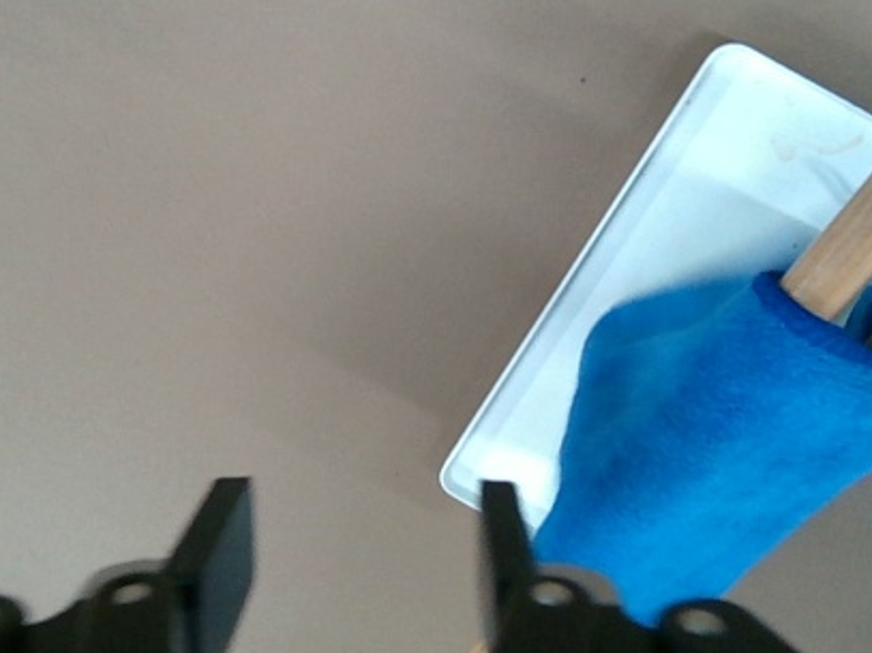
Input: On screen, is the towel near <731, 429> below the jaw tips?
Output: no
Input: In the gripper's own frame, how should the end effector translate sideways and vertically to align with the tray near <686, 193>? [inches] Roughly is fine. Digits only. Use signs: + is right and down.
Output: (5, -3)
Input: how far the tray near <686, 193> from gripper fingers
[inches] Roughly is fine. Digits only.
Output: 9
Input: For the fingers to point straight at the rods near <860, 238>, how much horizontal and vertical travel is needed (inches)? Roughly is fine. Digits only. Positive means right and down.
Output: (5, -2)
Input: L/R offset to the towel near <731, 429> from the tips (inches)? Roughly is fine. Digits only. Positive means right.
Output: 4
